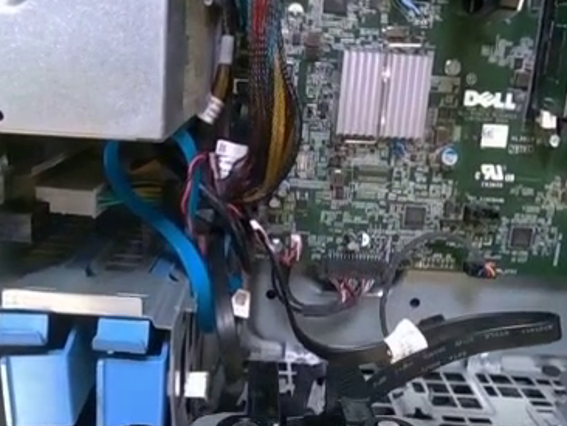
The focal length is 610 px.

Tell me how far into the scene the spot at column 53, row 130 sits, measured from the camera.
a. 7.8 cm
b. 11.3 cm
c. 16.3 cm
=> c
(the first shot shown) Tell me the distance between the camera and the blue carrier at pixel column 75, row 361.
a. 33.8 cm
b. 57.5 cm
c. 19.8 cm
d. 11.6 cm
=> c
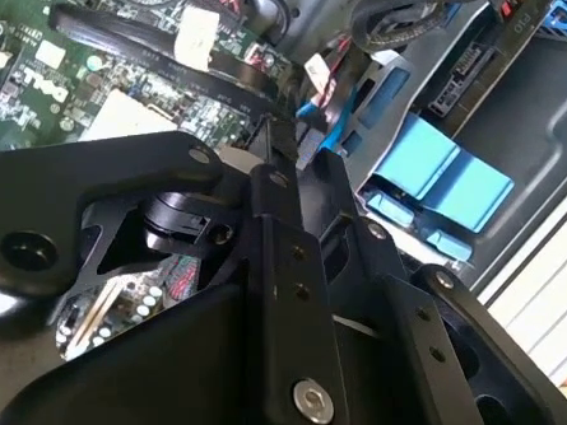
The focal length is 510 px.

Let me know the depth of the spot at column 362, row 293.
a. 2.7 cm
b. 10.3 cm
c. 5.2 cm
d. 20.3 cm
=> b
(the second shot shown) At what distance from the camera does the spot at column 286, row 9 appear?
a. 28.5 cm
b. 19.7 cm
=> a
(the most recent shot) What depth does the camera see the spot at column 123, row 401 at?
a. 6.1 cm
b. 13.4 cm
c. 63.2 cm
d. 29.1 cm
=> a
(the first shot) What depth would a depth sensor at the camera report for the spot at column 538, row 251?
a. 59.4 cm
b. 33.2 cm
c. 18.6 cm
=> b
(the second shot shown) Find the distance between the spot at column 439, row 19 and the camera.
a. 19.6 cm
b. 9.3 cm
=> a
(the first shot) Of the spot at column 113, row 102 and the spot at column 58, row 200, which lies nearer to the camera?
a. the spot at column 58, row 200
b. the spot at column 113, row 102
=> b
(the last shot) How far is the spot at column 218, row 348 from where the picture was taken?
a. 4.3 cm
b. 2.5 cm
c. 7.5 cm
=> c
